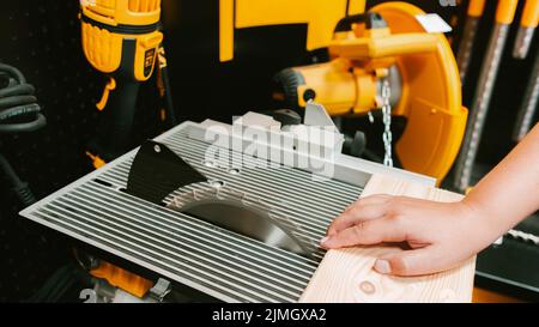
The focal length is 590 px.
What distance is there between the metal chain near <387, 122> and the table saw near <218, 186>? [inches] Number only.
16.2
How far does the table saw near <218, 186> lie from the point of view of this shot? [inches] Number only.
30.2
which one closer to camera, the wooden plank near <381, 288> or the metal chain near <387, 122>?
wooden plank
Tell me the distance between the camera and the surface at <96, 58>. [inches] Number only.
33.9
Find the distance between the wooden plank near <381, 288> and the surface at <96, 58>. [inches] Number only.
21.0
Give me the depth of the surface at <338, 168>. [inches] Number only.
32.4
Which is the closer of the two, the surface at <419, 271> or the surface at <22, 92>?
surface at <419, 271>
